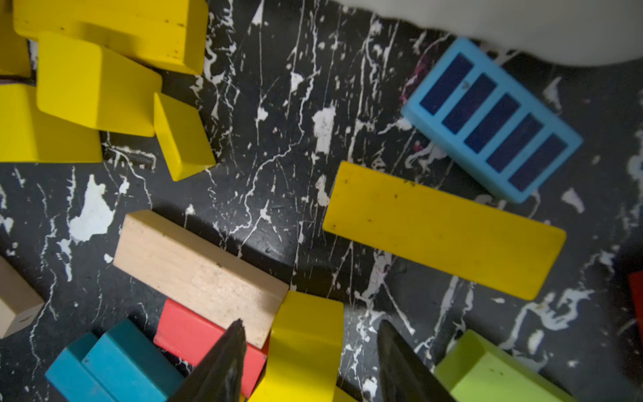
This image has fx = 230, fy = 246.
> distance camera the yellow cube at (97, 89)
3.5 inches
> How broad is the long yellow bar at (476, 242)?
1.1 inches
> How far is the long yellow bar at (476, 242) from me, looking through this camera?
3.6 inches
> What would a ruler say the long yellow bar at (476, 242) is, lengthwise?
3.5 inches
